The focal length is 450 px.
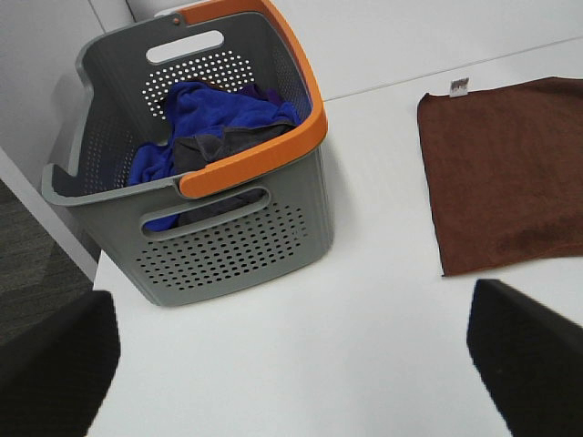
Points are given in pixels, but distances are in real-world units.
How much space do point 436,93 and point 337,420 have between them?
509mm

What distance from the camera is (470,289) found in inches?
18.05

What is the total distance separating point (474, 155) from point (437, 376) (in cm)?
30.5

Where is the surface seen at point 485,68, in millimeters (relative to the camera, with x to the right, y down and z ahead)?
(312, -208, 725)

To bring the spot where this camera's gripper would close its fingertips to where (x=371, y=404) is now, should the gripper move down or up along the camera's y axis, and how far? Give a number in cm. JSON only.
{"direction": "down", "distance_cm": 15.0}

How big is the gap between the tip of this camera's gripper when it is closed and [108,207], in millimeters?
304

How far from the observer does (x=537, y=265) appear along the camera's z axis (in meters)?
0.463

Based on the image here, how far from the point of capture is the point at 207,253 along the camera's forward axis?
449 mm

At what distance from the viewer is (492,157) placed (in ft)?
1.909

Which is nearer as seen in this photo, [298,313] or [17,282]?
[298,313]

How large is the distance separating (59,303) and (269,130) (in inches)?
47.53

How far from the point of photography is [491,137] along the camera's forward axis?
0.608 m

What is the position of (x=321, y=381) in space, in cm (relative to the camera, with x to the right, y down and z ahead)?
(2.9, 17.0, 42.2)

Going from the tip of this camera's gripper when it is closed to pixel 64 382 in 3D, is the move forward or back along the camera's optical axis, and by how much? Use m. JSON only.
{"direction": "back", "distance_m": 0.026}

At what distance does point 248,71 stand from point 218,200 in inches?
14.39

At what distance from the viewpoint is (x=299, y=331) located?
0.463m

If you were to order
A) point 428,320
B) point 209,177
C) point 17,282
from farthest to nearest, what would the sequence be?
point 17,282, point 428,320, point 209,177

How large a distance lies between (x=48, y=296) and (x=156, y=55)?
114.0 cm

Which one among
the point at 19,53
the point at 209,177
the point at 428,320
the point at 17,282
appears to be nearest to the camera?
the point at 209,177

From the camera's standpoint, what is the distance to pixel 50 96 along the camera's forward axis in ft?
2.017

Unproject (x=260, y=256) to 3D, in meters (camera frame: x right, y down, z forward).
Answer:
(-0.031, 0.061, 0.473)

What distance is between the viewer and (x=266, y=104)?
0.663m

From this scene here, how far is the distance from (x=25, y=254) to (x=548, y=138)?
1705mm

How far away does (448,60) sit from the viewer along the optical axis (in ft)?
2.495

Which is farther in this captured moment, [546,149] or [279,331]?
[546,149]

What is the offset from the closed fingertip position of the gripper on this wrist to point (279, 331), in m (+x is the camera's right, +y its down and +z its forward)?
(-0.011, 0.107, 0.346)

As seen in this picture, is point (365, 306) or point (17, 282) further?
point (17, 282)
